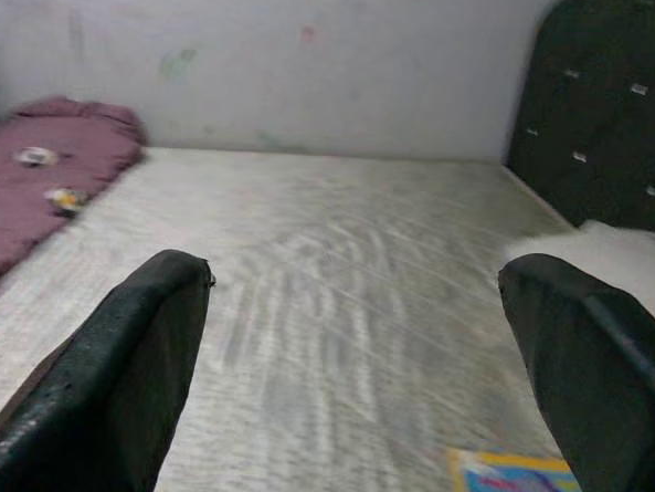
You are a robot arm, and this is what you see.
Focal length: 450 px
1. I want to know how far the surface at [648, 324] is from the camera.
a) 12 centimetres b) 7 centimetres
b
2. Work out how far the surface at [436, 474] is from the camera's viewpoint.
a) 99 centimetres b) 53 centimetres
b
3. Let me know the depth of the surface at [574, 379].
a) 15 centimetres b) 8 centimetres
b
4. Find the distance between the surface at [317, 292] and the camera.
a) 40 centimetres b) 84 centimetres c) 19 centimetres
b
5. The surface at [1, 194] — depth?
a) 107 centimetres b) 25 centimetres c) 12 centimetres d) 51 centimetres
a
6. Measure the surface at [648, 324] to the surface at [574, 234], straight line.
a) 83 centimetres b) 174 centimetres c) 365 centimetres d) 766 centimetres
a
